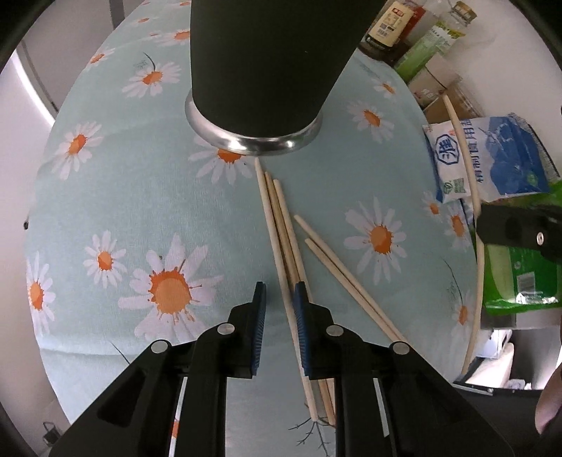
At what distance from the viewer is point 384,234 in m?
0.161

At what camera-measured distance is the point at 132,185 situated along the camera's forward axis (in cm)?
12.2

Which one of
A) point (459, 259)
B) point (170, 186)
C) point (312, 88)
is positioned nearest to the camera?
point (312, 88)

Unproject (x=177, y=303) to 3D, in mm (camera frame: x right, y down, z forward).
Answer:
(-63, 41, 115)

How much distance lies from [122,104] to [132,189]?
0.099 meters

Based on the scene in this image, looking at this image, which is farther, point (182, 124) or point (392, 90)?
point (392, 90)

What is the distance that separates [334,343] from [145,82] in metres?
0.252

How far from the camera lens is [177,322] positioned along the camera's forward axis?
0.367 ft

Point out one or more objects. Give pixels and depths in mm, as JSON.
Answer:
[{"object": "daisy cloth", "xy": [116, 183], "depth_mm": 118}, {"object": "black cup", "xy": [266, 59], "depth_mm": 79}]

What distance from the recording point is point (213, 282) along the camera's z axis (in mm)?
123

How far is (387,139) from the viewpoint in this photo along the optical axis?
0.190 meters

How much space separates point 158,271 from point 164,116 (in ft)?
0.400

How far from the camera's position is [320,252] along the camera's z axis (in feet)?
0.467

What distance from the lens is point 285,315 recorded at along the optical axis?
129 mm

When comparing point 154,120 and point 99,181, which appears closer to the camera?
point 99,181

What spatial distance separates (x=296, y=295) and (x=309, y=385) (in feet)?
0.228

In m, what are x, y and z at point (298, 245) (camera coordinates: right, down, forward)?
(0.010, 0.007, 0.139)

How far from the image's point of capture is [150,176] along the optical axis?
0.414 ft
